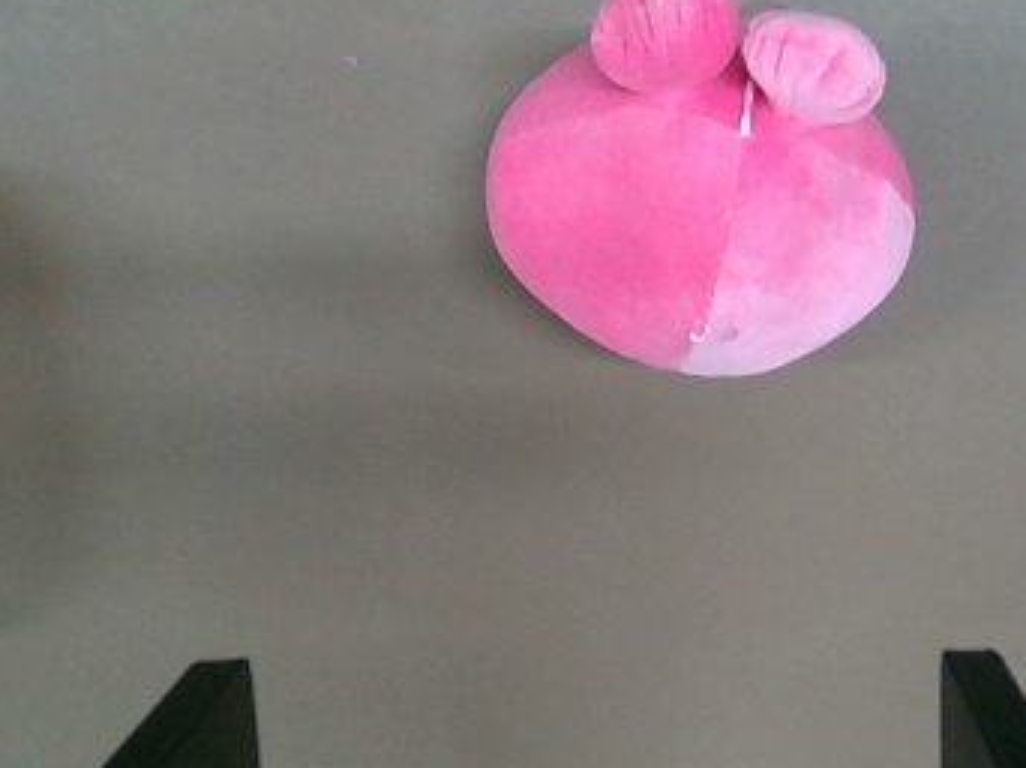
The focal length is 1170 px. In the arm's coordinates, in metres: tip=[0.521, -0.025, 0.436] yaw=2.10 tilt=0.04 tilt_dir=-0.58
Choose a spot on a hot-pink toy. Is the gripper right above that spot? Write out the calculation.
Hot-pink toy: pixel (700, 181)
Spot straight below the gripper: (671, 299)
Error right in the image ≈ 0.012 m
Error up in the image ≈ 0.049 m
Image right, in the arm's axes = (cos(yaw), sin(yaw)) = (cos(2.10), sin(2.10)) = (-0.505, 0.863)
Image up, in the arm's axes = (-sin(yaw), cos(yaw)) = (-0.863, -0.505)
Move = error right * image right + error up * image up = 0.012 * (-0.505, 0.863) + 0.049 * (-0.863, -0.505) = (-0.048, -0.014) m
Target = tip + move = (0.521, -0.025) + (-0.048, -0.014) = (0.473, -0.039) m
Length of the move = sqrt((-0.048)^2 + (-0.014)^2) = 0.050 m
Lined up (within 0.02 m)? 0.050 >= 0.02, so no
